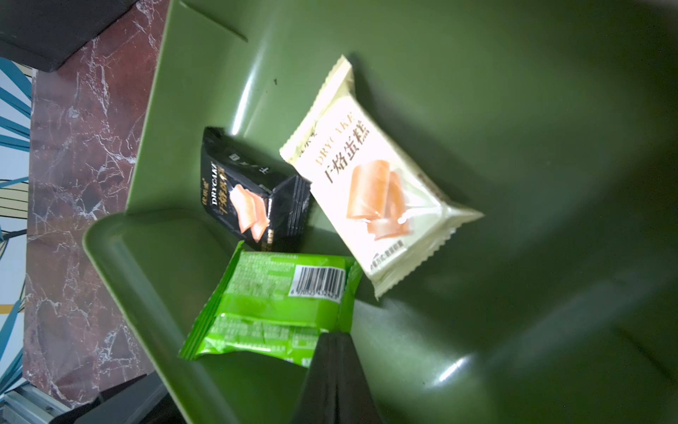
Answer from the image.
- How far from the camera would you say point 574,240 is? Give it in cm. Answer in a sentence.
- The distance from the camera to point 574,240 is 8.3 cm.
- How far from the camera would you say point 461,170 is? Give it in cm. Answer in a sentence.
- The distance from the camera to point 461,170 is 9.7 cm.
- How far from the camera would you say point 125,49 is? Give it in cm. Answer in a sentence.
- The distance from the camera to point 125,49 is 31.3 cm.
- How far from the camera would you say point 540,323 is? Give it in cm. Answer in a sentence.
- The distance from the camera to point 540,323 is 8.9 cm.
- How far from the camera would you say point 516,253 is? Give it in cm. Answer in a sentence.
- The distance from the camera to point 516,253 is 9.2 cm.
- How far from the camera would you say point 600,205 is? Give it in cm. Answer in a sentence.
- The distance from the camera to point 600,205 is 7.9 cm.
